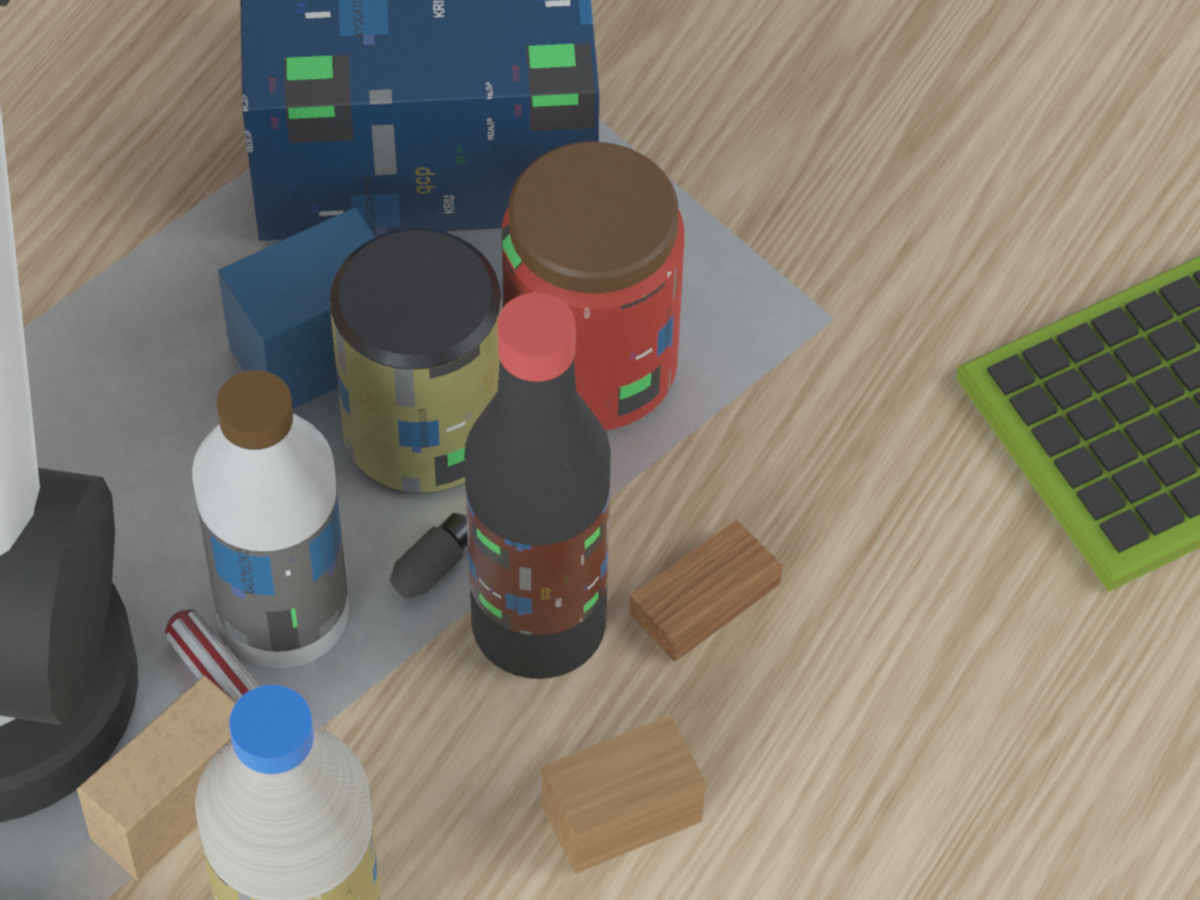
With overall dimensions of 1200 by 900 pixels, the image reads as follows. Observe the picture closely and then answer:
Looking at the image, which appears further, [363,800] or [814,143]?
[814,143]

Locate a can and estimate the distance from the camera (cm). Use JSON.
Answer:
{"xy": [414, 355], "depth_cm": 141.4}

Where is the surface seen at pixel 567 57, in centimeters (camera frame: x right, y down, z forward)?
(-1.5, -17.9, 151.3)

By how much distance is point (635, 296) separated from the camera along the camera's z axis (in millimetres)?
1438

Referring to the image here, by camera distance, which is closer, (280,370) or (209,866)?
(209,866)

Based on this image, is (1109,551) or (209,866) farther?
(1109,551)

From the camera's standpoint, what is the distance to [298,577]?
1396mm

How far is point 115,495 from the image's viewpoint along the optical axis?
1.504 metres

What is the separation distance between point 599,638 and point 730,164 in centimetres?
27.5

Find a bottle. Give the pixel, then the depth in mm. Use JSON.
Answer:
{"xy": [285, 808], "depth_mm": 1225}

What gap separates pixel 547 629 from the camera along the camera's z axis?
141.9 centimetres

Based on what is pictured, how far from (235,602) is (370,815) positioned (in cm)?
18.0

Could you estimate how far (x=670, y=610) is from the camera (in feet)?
4.776

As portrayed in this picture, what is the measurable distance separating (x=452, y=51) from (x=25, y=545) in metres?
0.334

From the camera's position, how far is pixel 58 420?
1.525m

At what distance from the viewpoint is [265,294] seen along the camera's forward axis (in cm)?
148.7

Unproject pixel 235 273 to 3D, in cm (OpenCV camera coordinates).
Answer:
(-16.4, -7.9, 149.3)

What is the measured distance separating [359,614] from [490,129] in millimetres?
232

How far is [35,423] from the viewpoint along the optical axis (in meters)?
1.524
